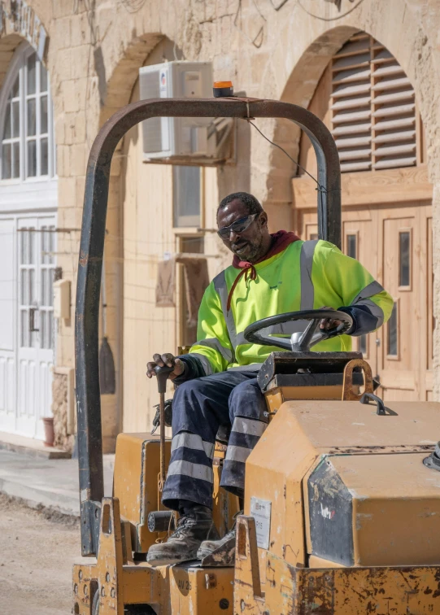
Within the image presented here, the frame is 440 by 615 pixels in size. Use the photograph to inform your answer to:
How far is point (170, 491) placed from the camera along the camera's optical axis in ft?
20.6

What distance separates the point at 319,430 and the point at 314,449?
201 millimetres

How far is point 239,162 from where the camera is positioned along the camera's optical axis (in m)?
14.1

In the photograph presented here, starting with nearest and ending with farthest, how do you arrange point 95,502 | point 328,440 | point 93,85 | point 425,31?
1. point 328,440
2. point 95,502
3. point 425,31
4. point 93,85

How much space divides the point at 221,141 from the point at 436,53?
334cm

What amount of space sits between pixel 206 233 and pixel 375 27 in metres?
3.32

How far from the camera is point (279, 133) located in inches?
531

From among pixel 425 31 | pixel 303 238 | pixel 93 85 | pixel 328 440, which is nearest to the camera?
pixel 328 440

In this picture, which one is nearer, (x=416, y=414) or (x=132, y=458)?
(x=416, y=414)

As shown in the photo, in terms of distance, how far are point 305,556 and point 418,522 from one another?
0.41 meters

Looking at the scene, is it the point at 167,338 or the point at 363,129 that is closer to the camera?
the point at 363,129

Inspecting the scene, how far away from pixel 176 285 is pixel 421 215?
12.6 ft

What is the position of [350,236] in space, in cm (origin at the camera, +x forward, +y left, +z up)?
(1305, -99, 54)

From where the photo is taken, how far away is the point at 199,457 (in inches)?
247

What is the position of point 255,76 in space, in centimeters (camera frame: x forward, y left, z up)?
(1380, -29, 185)

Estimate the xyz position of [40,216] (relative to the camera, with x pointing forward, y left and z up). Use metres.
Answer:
(18.81, 1.95, 0.99)

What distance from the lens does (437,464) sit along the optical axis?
16.8 feet

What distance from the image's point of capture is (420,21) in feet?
37.0

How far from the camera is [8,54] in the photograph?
65.0 feet

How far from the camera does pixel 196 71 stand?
1394 centimetres

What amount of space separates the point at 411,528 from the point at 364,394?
104 centimetres

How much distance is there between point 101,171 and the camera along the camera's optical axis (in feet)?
22.8

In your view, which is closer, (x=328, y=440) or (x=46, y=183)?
(x=328, y=440)
